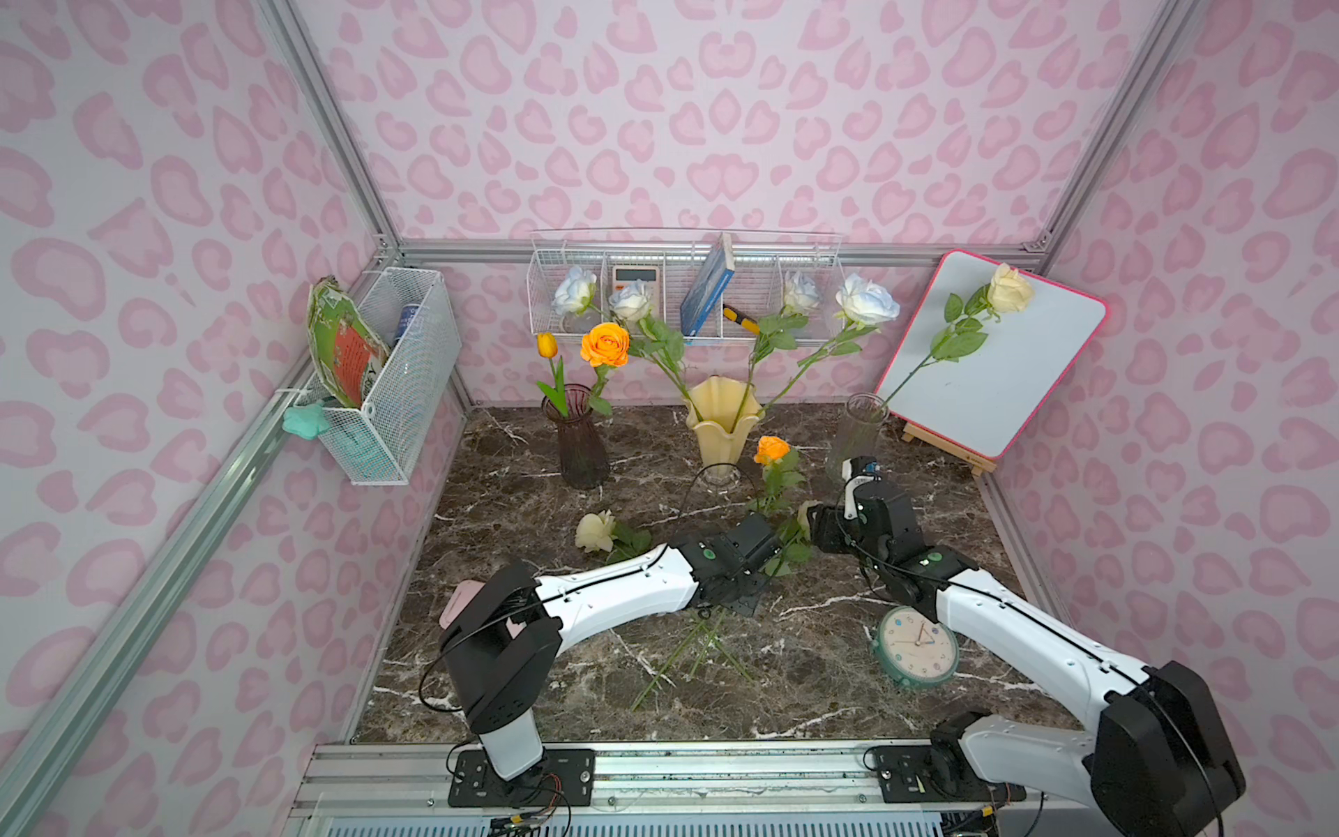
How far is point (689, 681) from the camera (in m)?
0.84
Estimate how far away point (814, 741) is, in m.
0.79
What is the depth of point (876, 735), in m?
0.79
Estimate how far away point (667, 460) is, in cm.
113.4
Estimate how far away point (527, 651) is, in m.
0.43
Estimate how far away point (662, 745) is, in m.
0.78
